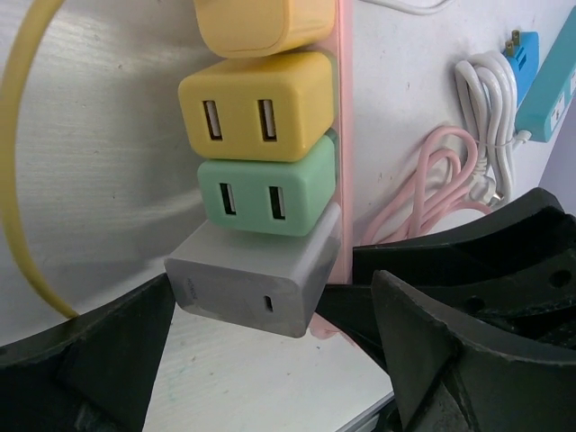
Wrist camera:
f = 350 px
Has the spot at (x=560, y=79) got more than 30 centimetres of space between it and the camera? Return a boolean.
True
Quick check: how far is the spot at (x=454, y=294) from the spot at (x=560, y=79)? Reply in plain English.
36.6 centimetres or so.
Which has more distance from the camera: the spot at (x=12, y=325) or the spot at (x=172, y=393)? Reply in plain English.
I think the spot at (x=172, y=393).
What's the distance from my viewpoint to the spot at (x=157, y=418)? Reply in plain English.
19.3 centimetres or so.
